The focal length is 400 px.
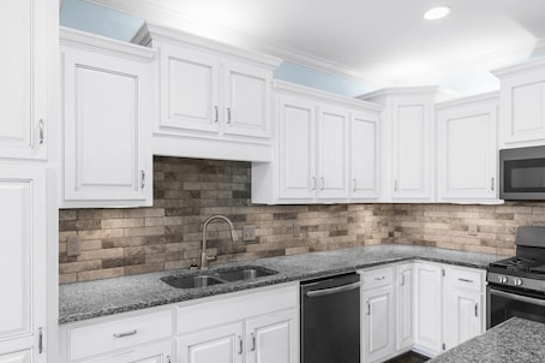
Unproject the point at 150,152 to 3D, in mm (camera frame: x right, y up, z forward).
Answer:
(-715, 171, 2342)

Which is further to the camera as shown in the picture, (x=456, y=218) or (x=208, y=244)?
(x=456, y=218)

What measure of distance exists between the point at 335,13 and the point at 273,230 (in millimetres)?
1722

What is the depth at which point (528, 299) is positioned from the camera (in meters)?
2.73

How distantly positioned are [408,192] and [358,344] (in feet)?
4.88

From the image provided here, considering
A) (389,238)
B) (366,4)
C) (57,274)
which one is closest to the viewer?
(57,274)

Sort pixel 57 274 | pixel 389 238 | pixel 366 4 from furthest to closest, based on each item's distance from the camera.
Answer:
pixel 389 238 → pixel 366 4 → pixel 57 274

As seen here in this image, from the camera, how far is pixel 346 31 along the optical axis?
321 cm

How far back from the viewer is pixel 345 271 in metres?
2.93

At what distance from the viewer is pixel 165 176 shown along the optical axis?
274 cm

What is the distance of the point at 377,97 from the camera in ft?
12.9

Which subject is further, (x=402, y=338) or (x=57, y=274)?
(x=402, y=338)

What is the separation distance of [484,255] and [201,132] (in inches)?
106

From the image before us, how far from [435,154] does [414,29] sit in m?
1.13

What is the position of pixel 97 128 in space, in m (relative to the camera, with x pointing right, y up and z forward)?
(-0.94, 0.29, 2.15)

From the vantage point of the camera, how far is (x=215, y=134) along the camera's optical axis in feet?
8.60

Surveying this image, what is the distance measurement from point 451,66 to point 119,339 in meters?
3.72

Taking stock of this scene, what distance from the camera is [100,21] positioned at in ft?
8.55

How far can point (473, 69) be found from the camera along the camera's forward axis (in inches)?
151

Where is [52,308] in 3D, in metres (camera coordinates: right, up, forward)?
(-0.92, -0.53, 1.64)

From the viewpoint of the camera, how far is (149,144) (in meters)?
2.33

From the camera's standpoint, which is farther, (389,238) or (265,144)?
(389,238)

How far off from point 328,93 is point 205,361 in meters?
2.26
